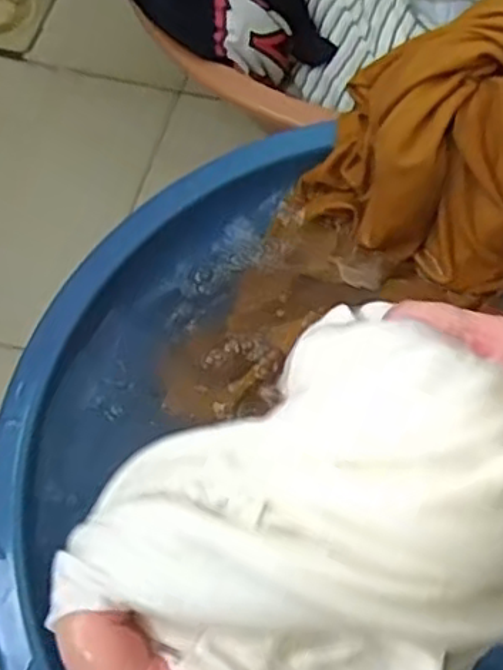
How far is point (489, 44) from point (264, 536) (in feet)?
1.202

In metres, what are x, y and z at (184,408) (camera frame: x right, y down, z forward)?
(-0.041, 0.046, 0.506)

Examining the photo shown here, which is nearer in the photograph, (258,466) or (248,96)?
(258,466)

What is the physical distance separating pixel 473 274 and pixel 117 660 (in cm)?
37.0

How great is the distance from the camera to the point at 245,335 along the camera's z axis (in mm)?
529

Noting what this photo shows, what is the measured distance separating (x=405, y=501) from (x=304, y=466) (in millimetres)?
33

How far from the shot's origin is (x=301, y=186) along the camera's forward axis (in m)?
0.559

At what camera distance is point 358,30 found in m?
0.631

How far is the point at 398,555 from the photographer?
9.34 inches

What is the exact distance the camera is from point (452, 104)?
487 millimetres

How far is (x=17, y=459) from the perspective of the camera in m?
0.468

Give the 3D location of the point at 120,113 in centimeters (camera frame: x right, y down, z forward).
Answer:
(-12.6, -21.5, 79.3)

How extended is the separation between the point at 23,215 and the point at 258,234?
28.4 centimetres

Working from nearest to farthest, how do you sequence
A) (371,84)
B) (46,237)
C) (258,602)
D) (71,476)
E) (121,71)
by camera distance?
(258,602) → (71,476) → (371,84) → (46,237) → (121,71)

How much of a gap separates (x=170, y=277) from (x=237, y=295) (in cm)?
4.7

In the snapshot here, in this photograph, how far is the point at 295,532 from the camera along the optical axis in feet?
0.795

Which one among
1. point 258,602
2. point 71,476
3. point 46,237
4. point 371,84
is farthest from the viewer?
point 46,237

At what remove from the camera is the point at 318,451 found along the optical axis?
246 mm

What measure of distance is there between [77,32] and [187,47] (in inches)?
11.10

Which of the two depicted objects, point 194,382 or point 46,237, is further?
point 46,237

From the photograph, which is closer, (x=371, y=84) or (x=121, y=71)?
(x=371, y=84)

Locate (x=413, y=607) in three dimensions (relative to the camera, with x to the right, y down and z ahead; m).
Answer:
(0.050, 0.084, 0.240)

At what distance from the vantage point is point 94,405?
1.621ft
